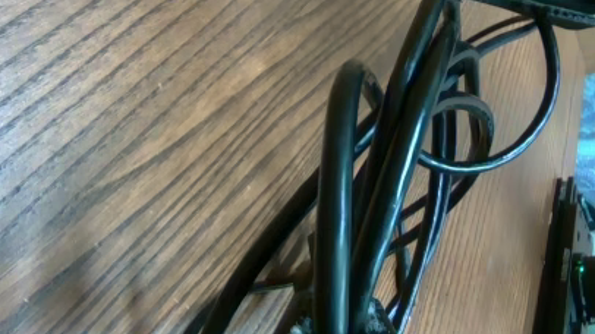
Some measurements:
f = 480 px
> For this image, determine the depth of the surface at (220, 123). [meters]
Maybe 0.204 m.
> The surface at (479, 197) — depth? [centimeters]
It's about 39.1 cm away.
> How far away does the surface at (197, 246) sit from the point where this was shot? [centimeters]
Looks like 18.8 cm.
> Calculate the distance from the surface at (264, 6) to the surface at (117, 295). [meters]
It comes to 0.145 m.
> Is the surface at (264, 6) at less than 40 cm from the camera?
yes
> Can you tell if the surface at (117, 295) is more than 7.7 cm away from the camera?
yes
